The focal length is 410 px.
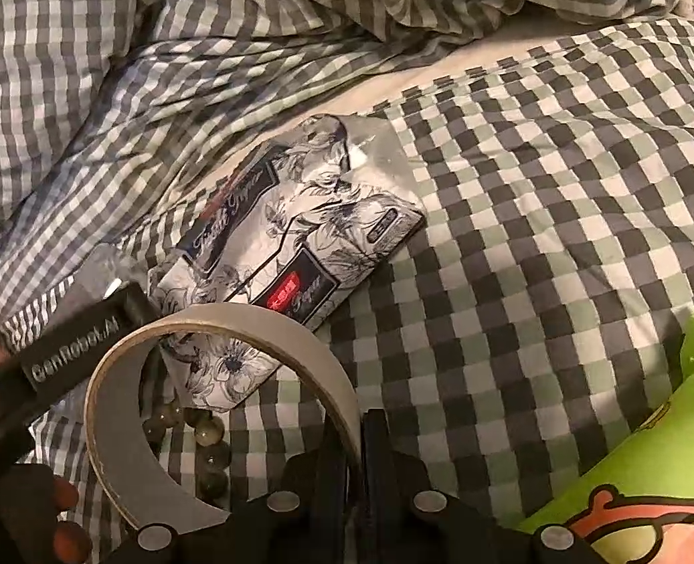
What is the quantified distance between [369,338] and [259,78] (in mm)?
211

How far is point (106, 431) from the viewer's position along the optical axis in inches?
4.46

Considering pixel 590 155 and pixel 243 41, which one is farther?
pixel 243 41

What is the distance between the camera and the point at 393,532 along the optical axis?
69 mm

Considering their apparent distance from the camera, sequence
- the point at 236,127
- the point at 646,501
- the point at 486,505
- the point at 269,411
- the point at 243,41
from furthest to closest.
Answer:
the point at 236,127 → the point at 243,41 → the point at 269,411 → the point at 486,505 → the point at 646,501

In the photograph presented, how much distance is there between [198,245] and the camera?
5.98 inches

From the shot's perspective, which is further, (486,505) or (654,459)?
(486,505)

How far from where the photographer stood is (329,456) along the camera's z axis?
96 millimetres

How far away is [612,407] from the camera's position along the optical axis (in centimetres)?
10.0

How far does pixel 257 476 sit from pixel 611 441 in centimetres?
12.8

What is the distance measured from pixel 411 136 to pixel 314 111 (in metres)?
0.09

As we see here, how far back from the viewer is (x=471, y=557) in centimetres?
5.8

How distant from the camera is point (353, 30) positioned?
0.25 meters

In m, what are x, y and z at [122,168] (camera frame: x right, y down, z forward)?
(-0.174, -0.091, 0.280)

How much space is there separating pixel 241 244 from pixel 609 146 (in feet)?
0.51

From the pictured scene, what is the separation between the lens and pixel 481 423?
117mm

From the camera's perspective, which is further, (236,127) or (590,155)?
(236,127)

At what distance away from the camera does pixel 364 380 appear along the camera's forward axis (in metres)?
0.14

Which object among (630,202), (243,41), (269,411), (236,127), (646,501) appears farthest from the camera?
(236,127)

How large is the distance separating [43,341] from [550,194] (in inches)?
7.41

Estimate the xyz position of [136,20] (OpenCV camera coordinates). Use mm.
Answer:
(-140, -178, 210)

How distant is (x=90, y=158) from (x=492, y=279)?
305 millimetres

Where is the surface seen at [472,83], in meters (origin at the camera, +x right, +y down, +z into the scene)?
(0.065, -0.105, 0.192)
